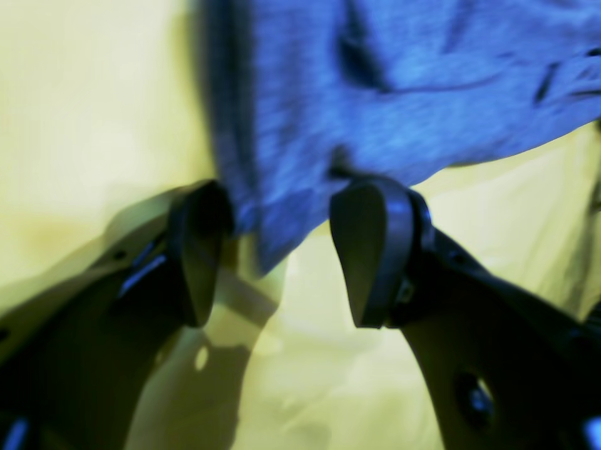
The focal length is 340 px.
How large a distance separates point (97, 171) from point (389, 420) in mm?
214

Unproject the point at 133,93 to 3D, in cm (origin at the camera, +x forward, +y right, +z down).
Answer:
(11.6, -5.7, -4.5)

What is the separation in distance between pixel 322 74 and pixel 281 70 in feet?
0.053

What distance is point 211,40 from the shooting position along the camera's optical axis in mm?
122

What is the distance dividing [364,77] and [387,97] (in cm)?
1.4

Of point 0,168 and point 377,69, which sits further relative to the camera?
point 377,69

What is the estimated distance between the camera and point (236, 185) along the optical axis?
121mm

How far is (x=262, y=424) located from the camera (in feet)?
0.508

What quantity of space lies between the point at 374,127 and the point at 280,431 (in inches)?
5.78

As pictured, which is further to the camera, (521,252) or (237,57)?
(521,252)

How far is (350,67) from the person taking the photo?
13.8cm

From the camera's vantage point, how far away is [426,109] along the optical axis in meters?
0.161

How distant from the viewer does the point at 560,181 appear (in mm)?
360

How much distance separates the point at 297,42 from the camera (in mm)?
116

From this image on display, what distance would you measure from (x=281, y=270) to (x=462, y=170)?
155 millimetres

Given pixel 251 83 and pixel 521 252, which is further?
pixel 521 252

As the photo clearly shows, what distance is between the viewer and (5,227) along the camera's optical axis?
0.097 m

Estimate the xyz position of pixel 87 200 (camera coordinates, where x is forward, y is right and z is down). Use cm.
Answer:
(10.9, -6.9, -0.8)

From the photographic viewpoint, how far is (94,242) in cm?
11.1

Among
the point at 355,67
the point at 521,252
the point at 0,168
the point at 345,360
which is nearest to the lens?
the point at 0,168

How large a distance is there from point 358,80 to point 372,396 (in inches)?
6.89

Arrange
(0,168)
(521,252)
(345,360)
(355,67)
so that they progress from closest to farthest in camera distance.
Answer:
(0,168) < (355,67) < (345,360) < (521,252)

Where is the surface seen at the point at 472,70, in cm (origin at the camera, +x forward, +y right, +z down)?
(18.6, 9.3, -8.4)
